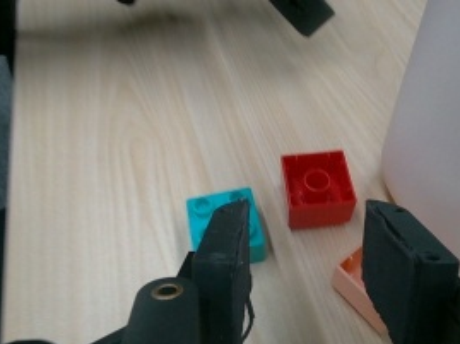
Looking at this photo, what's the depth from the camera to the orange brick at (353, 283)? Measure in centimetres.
14.9 cm.

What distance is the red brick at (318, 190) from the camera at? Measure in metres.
0.175 m.

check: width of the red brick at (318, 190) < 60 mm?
Yes.

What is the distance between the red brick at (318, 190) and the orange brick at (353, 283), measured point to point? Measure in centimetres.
4.7 cm.

